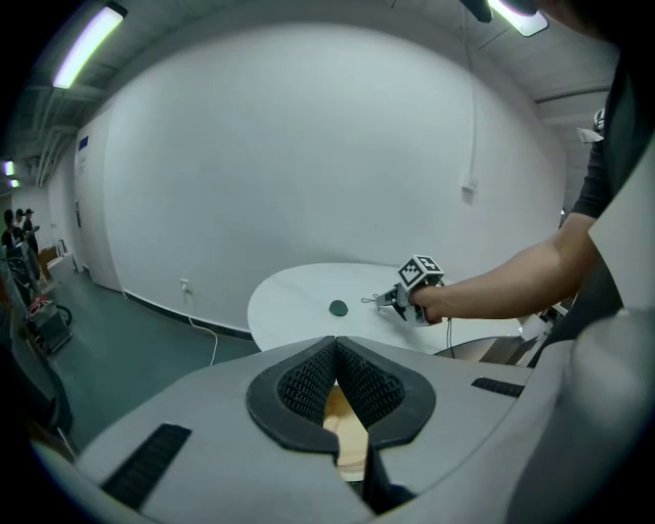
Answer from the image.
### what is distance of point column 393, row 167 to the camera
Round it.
68 cm.

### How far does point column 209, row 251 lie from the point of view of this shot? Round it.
82 cm.

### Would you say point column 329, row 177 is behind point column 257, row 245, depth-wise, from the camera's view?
No.

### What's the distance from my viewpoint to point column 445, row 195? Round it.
72 cm.

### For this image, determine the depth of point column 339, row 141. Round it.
64 cm.

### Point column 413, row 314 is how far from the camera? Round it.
33 cm.

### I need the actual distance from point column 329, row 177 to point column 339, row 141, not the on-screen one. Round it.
19 cm.

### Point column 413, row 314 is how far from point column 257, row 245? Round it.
81 cm.

